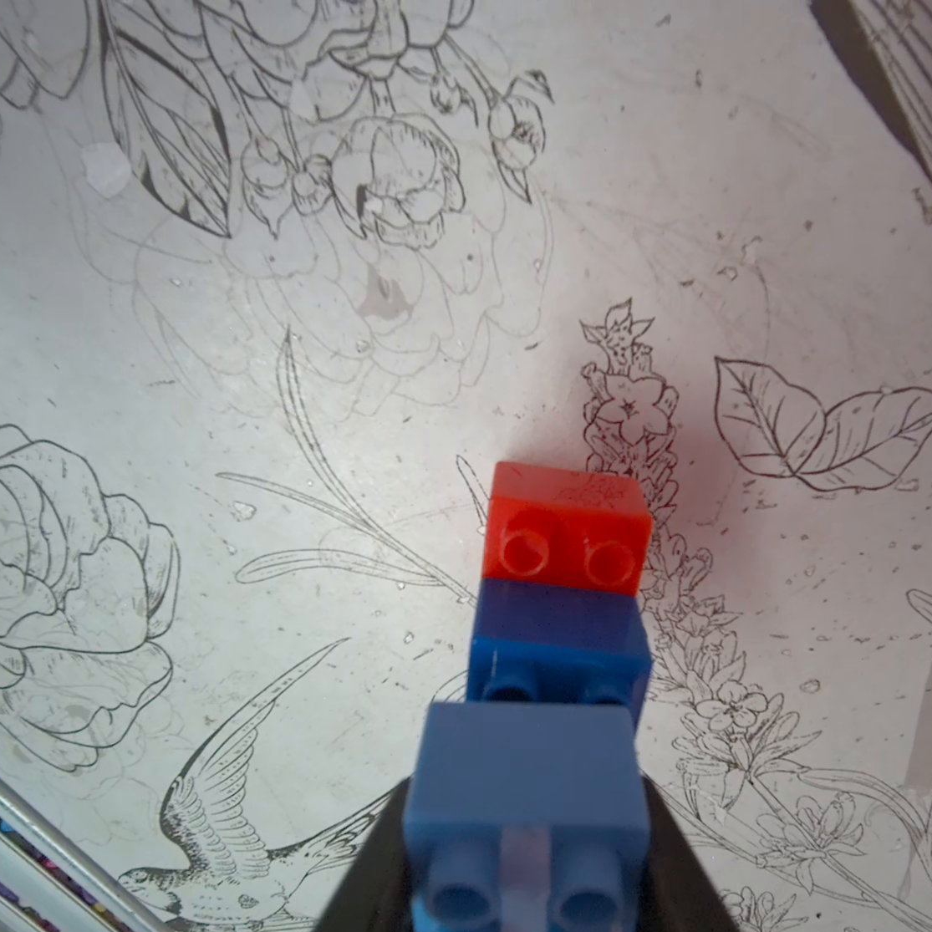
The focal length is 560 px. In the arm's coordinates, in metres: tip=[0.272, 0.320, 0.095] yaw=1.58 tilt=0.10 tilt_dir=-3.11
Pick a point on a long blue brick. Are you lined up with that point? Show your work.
Long blue brick: at (561, 649)
Going straight down, the gripper lands at: (527, 814)
Error right in the image ≈ 0.005 m
Error up in the image ≈ 0.024 m
Image right, in the arm's axes = (cos(yaw), sin(yaw)) = (cos(1.58), sin(1.58)) = (-0.009, 1.000)
Image up, in the arm's axes = (-sin(yaw), cos(yaw)) = (-1.000, -0.009)
Move = error right × image right + error up × image up = 0.005 × (-0.009, 1.000) + 0.024 × (-1.000, -0.009) = (-0.024, 0.005) m
New position = tip + move = (0.272, 0.320) + (-0.024, 0.005) = (0.248, 0.325) m
Distance to move = √((-0.024)² + 0.005²) = 0.025 m
Lined up (within 0.02 m)? 0.025 ≥ 0.02, so no
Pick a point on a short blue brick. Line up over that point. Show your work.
Short blue brick: at (524, 782)
Going straight down, the gripper lands at: (527, 814)
Error right in the image ≈ -0.001 m
Error up in the image ≈ 0.020 m
Image right, in the arm's axes = (cos(yaw), sin(yaw)) = (cos(1.58), sin(1.58)) = (-0.009, 1.000)
Image up, in the arm's axes = (-sin(yaw), cos(yaw)) = (-1.000, -0.009)
Move = error right × image right + error up × image up = -0.001 × (-0.009, 1.000) + 0.020 × (-1.000, -0.009) = (-0.020, -0.001) m
New position = tip + move = (0.272, 0.320) + (-0.020, -0.001) = (0.252, 0.319) m
Distance to move = √((-0.020)² + (-0.001)²) = 0.02002 m
Lined up before the move (within 0.02 m)? 0.02002 ≥ 0.02, so no
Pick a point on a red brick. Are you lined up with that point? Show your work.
Red brick: at (568, 527)
Going straight down, the gripper lands at: (527, 814)
Error right in the image ≈ 0.007 m
Error up in the image ≈ 0.037 m
Image right, in the arm's axes = (cos(yaw), sin(yaw)) = (cos(1.58), sin(1.58)) = (-0.009, 1.000)
Image up, in the arm's axes = (-sin(yaw), cos(yaw)) = (-1.000, -0.009)
Move = error right × image right + error up × image up = 0.007 × (-0.009, 1.000) + 0.037 × (-1.000, -0.009) = (-0.037, 0.007) m
New position = tip + move = (0.272, 0.320) + (-0.037, 0.007) = (0.235, 0.327) m
Distance to move = √((-0.037)² + 0.007²) = 0.038 m
Lined up (within 0.02 m)? 0.038 ≥ 0.02, so no
